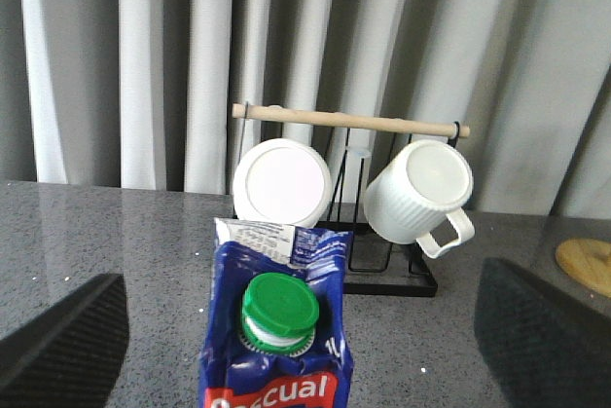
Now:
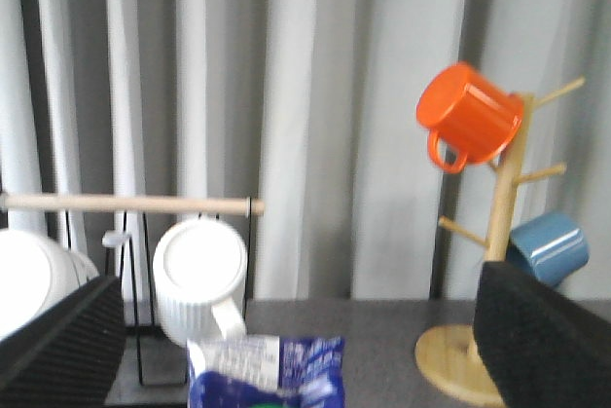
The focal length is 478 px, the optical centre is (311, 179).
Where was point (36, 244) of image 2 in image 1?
[307, 152]
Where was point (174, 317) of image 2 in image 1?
[404, 218]
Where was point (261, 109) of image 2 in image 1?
[430, 33]
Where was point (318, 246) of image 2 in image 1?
hidden
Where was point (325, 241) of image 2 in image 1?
hidden
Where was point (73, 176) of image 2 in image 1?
[260, 88]
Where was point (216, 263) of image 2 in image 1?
[449, 178]
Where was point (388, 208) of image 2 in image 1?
[531, 134]
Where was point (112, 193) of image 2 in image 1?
[284, 105]
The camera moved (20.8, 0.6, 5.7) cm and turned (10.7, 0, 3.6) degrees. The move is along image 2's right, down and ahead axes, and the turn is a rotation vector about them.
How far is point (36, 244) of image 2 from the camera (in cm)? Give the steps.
Same point in image 1: (307, 152)
Lens distortion: small
Without the rotation = (307, 152) rotated by (-10.7, 0, -3.6) degrees = (308, 242)
Parallax in x = 308 - 36 = 272 px
Pixels from centre = 308 - 311 = -3 px
Depth = (focal length · move right - pixels from centre · move ahead) / parallax = (478 · 20.8 - (-3) · 5.7) / 272 = (9942.4 - (-17.1)) / 272 = 9959.5 / 272 = 36.6 cm
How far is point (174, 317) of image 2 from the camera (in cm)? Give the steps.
Same point in image 1: (404, 218)
Lens distortion: small
Without the rotation = (404, 218) rotated by (-10.7, 0, -3.6) degrees = (412, 304)
Parallax in x = 412 - 174 = 238 px
Pixels from centre = 412 - 311 = 101 px
Depth = (focal length · move right - pixels from centre · move ahead) / parallax = (478 · 20.8 - 101 · 5.7) / 238 = (9942.4 - 575.7) / 238 = 9366.7 / 238 = 39.4 cm
